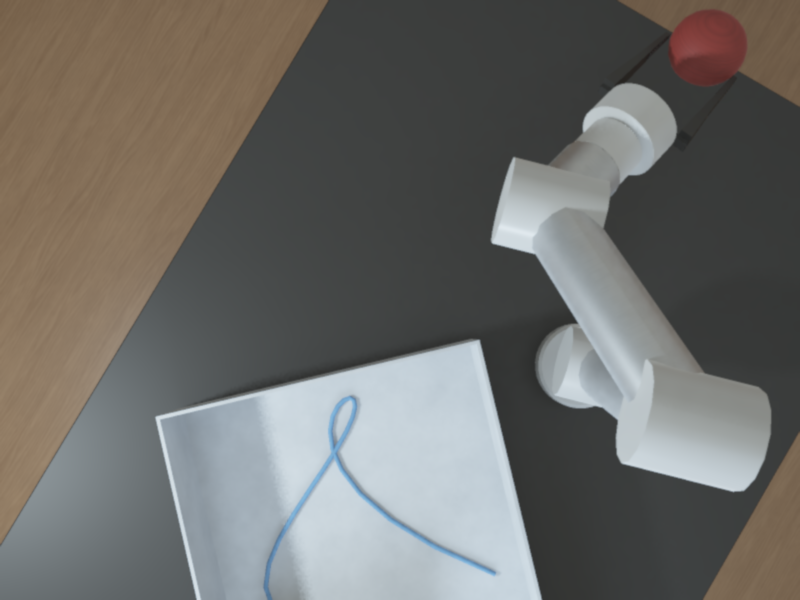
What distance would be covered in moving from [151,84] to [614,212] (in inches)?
52.44

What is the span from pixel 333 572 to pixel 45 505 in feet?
1.29

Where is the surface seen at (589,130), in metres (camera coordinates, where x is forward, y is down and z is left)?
(0.870, -0.165, -0.185)

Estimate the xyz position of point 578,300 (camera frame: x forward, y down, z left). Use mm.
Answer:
(766, 0, -153)

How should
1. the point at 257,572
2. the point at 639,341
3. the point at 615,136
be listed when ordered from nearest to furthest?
the point at 639,341 < the point at 615,136 < the point at 257,572

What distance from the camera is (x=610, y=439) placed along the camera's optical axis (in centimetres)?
119.0

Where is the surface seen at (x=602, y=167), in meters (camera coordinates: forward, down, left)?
(0.838, -0.125, -0.190)

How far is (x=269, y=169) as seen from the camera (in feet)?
3.94

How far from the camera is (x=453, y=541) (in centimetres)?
118.2

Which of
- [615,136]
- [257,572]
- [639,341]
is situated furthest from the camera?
[257,572]

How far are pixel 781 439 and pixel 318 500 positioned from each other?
62.3 centimetres

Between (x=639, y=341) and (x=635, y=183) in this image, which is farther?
(x=635, y=183)

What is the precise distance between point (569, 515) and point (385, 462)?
0.26 meters

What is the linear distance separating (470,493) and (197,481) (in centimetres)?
36.1

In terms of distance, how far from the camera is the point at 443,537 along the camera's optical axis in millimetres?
1183

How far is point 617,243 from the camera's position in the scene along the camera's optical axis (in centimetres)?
119.9

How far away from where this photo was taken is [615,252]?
0.78 metres

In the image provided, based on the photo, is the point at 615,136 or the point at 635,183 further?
the point at 635,183

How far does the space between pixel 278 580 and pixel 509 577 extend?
30.6 cm

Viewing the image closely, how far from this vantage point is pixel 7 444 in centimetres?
209.1

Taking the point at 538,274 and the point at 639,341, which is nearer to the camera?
the point at 639,341

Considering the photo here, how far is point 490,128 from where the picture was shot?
1.20 m

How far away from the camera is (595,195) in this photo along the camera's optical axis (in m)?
0.81
